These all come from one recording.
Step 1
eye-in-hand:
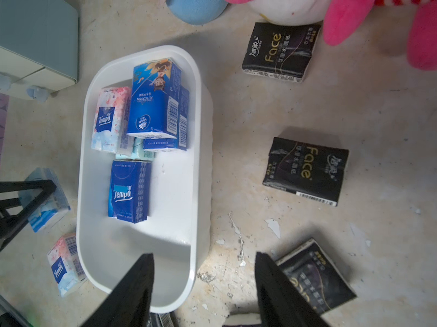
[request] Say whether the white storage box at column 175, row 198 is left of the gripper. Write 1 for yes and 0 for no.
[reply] 1
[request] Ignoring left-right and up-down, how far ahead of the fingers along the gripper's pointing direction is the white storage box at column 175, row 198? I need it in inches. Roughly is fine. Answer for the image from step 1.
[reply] I'd say 5 inches.
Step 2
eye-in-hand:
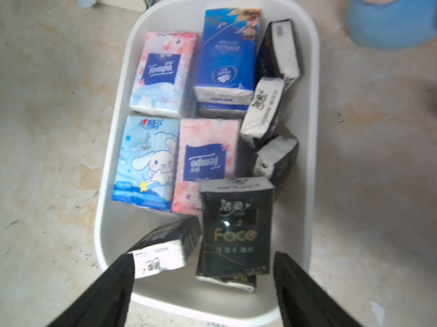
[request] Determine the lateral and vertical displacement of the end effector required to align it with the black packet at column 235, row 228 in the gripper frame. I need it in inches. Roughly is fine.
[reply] Translate 1 inch right and 0 inches up.
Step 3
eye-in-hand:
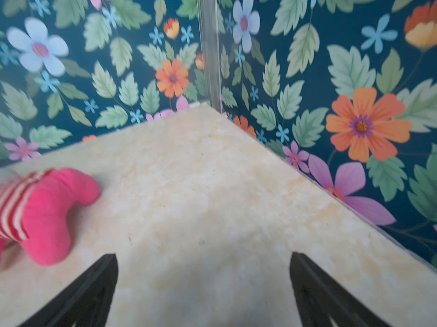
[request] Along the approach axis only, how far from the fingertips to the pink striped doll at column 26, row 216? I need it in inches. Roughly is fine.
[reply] I'd say 3 inches.
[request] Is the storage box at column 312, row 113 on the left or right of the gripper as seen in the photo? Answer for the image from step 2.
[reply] Right, as far as I can tell.
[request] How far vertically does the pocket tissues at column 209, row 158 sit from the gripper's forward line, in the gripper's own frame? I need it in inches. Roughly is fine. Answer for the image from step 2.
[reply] The pocket tissues at column 209, row 158 are 1 inch up.
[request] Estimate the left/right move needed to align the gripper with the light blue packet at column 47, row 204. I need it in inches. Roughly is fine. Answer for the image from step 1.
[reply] Roughly 8 inches left.
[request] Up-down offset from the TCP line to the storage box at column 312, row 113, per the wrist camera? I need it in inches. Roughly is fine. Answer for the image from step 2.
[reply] Shift 2 inches up to line up.
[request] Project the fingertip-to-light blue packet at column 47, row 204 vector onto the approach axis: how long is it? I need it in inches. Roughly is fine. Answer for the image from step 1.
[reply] I'd say 5 inches.
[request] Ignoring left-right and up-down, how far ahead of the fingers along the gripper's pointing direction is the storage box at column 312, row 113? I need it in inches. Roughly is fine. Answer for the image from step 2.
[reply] 3 inches.
